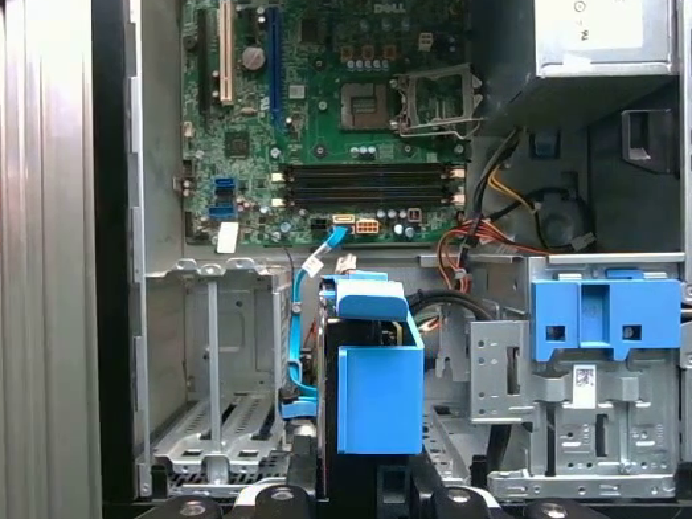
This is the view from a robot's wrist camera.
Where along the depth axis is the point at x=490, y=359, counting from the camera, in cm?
Maybe 30.8 centimeters.
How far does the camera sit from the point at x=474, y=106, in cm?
The camera is 42.4 centimeters from the point at x=474, y=106.
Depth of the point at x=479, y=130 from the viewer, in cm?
44.1 centimeters from the camera.
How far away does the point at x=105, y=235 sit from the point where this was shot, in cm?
29.4 centimeters.
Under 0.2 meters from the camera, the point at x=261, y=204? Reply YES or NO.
NO
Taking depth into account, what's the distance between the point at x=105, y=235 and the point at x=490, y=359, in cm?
It comes to 23.4 centimeters.
